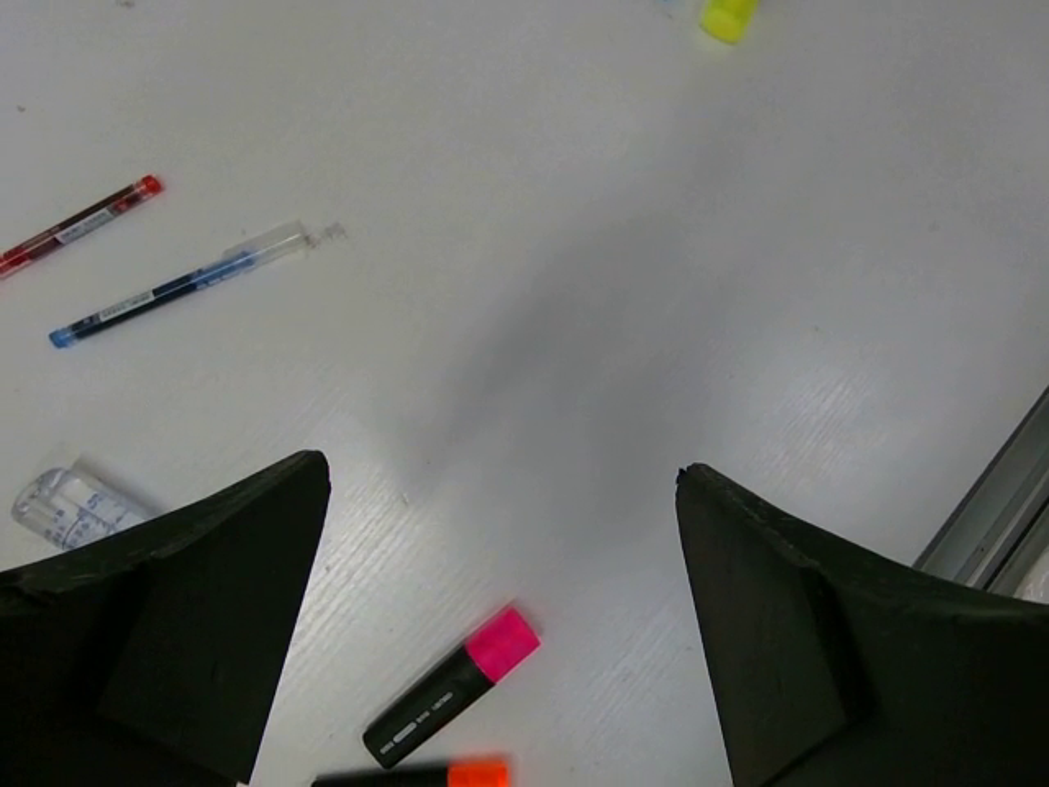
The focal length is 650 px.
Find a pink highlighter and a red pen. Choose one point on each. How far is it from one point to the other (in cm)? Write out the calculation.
Pink highlighter: pixel (451, 689), depth: about 33.9 cm
Red pen: pixel (82, 225), depth: about 33.9 cm
Offset across the image: about 31.5 cm
Depth offset = 33.9 - 33.9 = 0.0 cm
Total distance = sqrt(offset across the image^2 + depth offset^2) = sqrt(31.5^2 + 0.0^2) = 31.5 cm
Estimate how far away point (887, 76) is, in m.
0.391
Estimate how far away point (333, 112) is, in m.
0.359
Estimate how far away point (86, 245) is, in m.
0.343
